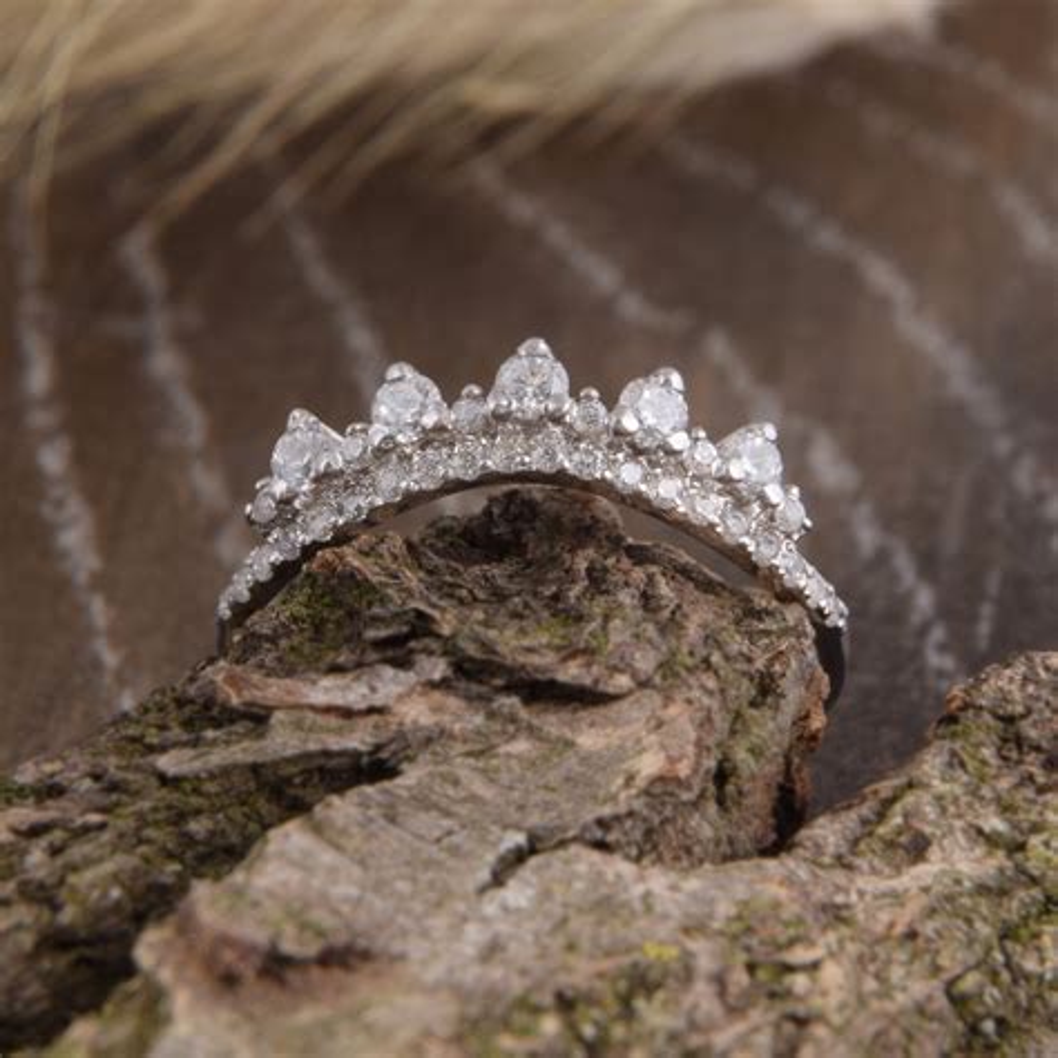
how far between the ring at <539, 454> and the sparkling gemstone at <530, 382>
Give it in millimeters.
About 2 millimeters.
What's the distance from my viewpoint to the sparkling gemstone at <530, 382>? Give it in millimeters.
Depth: 79 millimeters.
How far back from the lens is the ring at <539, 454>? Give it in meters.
It's 0.079 meters away.
